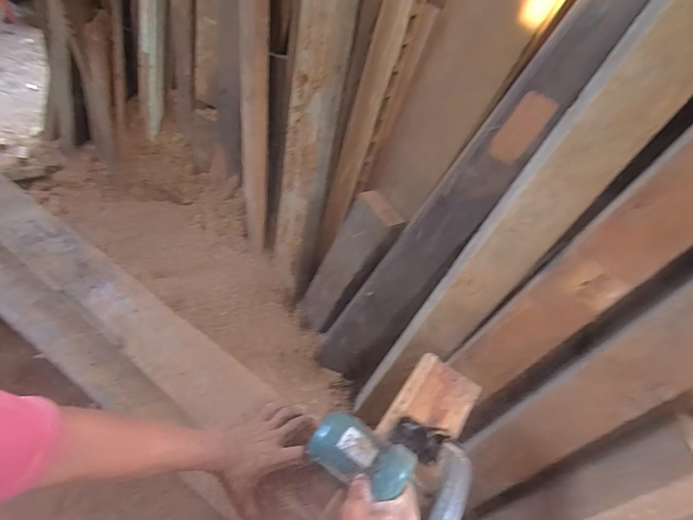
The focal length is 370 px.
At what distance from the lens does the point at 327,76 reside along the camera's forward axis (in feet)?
2.976

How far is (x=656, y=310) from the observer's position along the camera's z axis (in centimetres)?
59.8

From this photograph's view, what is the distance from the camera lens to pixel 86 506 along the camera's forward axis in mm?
1075

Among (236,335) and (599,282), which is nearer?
(599,282)

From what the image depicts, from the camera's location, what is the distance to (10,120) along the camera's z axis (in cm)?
198.9

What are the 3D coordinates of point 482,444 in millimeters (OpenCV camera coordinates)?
(315, 427, 854)

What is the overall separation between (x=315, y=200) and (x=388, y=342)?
482 millimetres

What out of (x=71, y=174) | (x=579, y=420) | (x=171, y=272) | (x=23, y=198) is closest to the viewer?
(x=579, y=420)

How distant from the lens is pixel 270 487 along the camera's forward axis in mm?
565

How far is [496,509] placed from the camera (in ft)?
2.921

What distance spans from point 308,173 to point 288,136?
0.383ft

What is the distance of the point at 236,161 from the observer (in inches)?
51.37

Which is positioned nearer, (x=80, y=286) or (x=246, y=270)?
(x=80, y=286)

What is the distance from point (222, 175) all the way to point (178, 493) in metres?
1.055

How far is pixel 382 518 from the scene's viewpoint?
39.7cm

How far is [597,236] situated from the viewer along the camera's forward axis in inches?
24.53

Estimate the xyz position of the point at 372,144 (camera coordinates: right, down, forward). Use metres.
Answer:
(0.068, -0.306, 0.974)

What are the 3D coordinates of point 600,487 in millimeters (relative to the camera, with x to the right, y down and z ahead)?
(482, 430, 696)

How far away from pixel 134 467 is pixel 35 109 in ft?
7.915

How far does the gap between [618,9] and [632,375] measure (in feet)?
1.970

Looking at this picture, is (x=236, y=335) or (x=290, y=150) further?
(x=236, y=335)

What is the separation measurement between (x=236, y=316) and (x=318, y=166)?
0.578 m

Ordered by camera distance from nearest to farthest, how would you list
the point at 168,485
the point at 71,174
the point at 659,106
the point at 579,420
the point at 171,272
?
the point at 659,106, the point at 579,420, the point at 168,485, the point at 171,272, the point at 71,174
